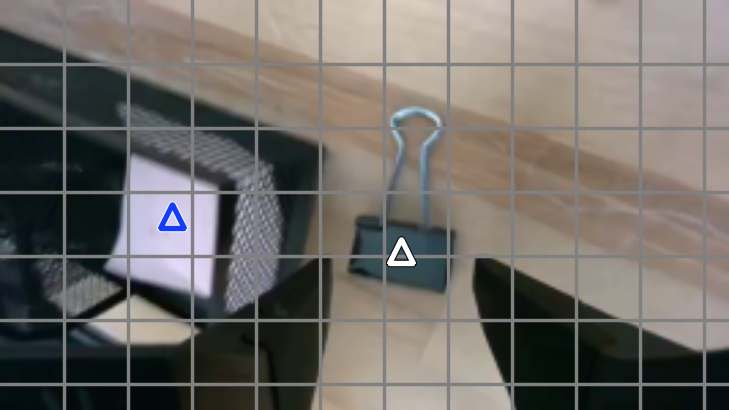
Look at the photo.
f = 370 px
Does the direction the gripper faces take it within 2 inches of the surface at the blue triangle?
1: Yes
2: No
2

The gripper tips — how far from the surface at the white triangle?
0.3 inches.

